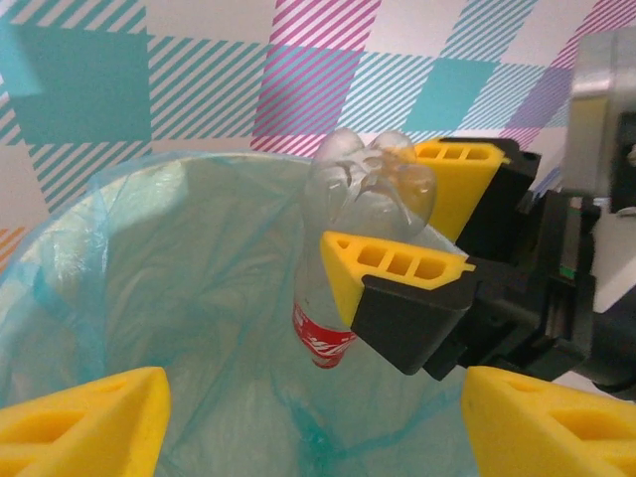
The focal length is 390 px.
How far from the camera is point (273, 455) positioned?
0.423m

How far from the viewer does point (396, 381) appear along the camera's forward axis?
12.28 inches

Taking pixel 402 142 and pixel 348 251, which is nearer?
pixel 348 251

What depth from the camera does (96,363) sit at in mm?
237

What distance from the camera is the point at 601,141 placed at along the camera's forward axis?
0.344 ft

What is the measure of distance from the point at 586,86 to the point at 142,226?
0.809 feet

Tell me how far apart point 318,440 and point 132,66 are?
406mm

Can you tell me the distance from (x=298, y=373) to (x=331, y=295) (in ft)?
0.896

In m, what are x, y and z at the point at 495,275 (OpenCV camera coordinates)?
(0.063, 0.012, 0.133)

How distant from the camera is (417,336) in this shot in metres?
0.143

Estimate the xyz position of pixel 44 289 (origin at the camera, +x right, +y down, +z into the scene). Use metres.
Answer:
(-0.131, 0.024, 0.189)

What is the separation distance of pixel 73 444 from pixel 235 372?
0.391 metres

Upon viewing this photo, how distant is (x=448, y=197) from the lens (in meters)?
0.200

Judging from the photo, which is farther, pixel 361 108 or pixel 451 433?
pixel 361 108

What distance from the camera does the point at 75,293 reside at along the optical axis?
0.213m

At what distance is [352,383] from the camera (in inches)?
14.62

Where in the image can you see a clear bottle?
(323,309)

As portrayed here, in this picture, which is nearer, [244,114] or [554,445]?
[554,445]

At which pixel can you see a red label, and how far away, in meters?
[323,338], 0.211 meters
